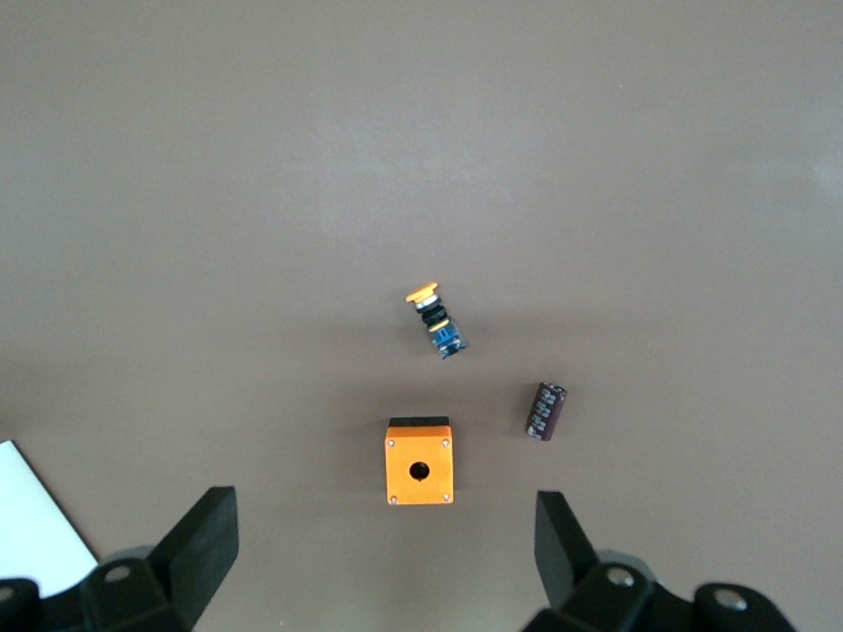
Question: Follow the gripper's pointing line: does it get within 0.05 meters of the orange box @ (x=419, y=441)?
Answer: no

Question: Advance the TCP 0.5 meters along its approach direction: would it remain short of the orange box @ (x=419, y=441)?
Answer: no

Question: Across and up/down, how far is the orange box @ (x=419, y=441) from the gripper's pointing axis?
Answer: right 0.009 meters and down 0.117 meters

